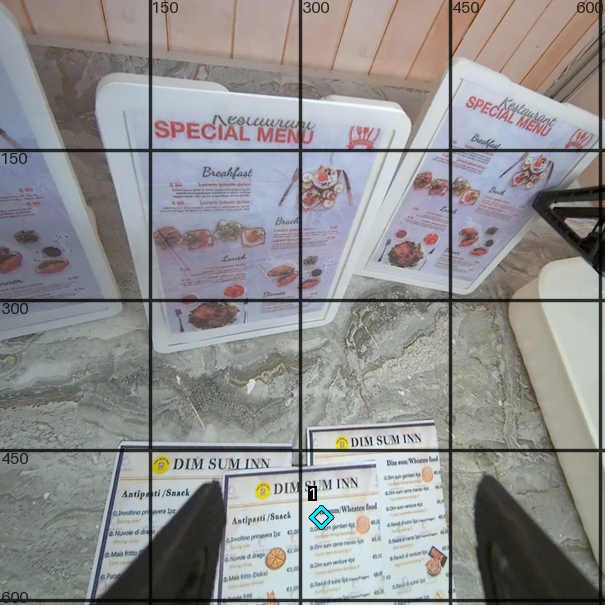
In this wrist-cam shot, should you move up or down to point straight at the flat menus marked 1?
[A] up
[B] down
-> B
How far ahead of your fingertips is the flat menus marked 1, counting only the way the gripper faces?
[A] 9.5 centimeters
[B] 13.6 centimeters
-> B
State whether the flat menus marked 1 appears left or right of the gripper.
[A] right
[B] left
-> B
